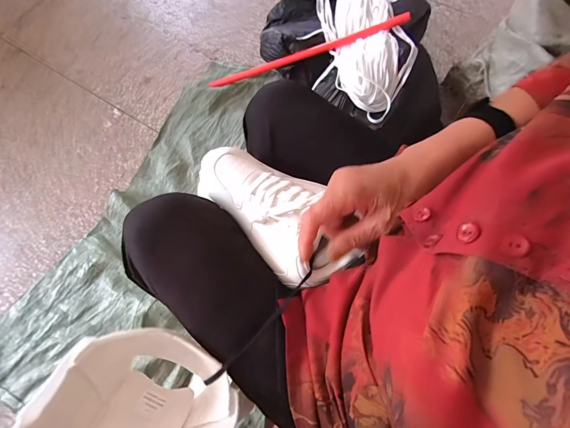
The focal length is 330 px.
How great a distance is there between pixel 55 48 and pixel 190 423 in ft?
4.559

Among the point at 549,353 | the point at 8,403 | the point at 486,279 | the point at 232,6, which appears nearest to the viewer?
the point at 549,353

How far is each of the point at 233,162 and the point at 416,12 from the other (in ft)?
2.563

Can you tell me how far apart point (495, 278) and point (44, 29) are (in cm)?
164.7

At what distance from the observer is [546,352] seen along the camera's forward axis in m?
0.144

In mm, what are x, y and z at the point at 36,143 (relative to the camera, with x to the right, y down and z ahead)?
(-776, -223, 1033)

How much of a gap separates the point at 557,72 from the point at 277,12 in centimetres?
92.2

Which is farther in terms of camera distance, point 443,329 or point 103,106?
point 103,106

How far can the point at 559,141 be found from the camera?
18.7 cm

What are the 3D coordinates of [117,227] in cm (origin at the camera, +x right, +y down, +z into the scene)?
(-45.6, 3.4, 90.3)

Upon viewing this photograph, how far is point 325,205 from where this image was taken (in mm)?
278

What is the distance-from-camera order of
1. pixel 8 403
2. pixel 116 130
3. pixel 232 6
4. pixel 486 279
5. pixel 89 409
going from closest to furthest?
pixel 486 279 < pixel 89 409 < pixel 8 403 < pixel 116 130 < pixel 232 6

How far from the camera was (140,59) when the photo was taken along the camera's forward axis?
44.86 inches

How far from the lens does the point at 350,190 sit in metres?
0.275

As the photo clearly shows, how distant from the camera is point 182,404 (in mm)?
367

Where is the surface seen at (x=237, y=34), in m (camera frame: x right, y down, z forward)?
(-0.170, -0.651, 1.168)

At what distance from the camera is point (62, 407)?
12.20 inches

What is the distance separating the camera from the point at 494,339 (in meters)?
0.161

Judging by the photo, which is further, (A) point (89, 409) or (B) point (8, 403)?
(B) point (8, 403)

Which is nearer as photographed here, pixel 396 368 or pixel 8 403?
pixel 396 368

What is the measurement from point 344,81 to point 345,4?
35.8cm

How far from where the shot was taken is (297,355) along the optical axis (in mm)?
333

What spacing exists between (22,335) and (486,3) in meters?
1.799
